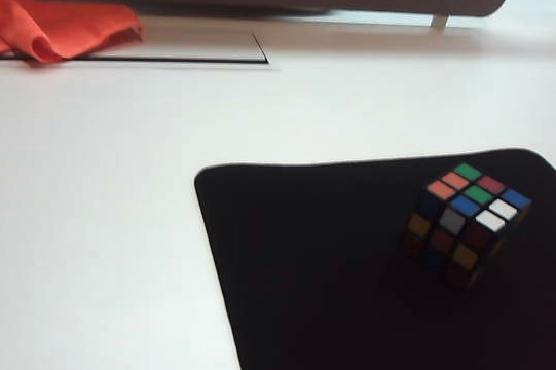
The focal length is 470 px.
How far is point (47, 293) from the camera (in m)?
0.292
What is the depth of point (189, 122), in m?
0.455
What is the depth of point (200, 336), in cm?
28.5
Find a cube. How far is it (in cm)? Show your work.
Location: (459, 225)
Endpoints: (431, 269), (490, 176)
Size in the image = sqrt((490 - 431)^2 + (269 - 176)^2) = 110 px
Real size ≈ 8.0 cm
Distance from the camera = focal length * real size / size in the image = 470 * 8.0 / 110 = 34.2 cm
